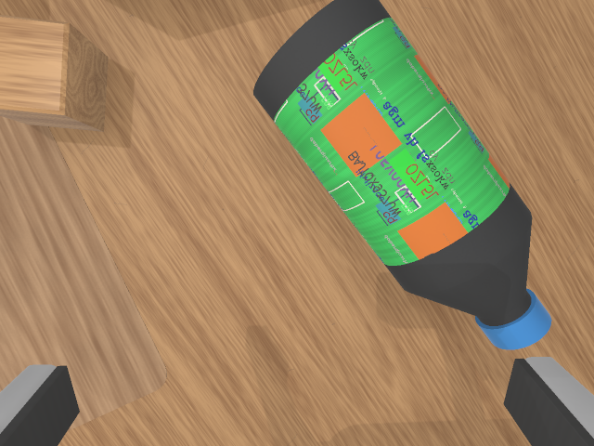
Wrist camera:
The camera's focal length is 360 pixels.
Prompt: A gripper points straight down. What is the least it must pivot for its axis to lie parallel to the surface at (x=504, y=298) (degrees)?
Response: approx. 56°

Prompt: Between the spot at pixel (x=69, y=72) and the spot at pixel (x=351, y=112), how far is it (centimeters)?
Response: approx. 12 cm

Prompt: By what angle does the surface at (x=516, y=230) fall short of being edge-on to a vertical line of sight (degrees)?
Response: approx. 69°

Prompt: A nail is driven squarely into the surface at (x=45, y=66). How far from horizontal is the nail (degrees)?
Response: approx. 90°

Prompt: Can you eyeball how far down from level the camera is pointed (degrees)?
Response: approx. 85°

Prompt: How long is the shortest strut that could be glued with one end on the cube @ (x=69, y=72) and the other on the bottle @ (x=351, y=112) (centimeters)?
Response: approx. 8 cm

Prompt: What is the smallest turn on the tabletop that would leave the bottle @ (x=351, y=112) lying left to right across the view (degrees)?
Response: approx. 52°

